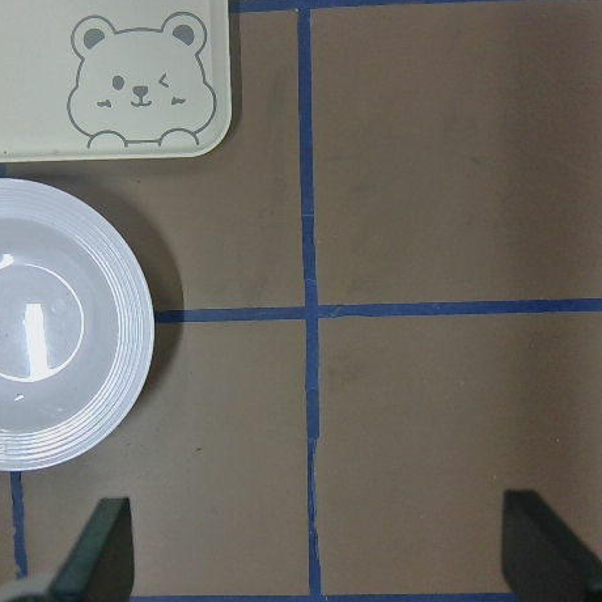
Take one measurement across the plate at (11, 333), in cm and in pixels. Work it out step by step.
True size ≈ 22.1 cm
Edges: (9, 179), (9, 469)
Size in pixels = 469 − 179 = 290 px
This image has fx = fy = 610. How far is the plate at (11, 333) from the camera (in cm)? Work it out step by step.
Depth = focal length × true size ÷ size in pixels = 610 × 22.1 ÷ 290 = 46.5 cm
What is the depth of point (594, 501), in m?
0.485
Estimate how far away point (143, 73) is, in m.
0.467
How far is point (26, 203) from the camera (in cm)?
45.0
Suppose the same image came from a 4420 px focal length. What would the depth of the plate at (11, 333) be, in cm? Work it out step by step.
Depth = focal length × true size ÷ size in pixels = 4420 × 22.1 ÷ 290 = 336.8 cm
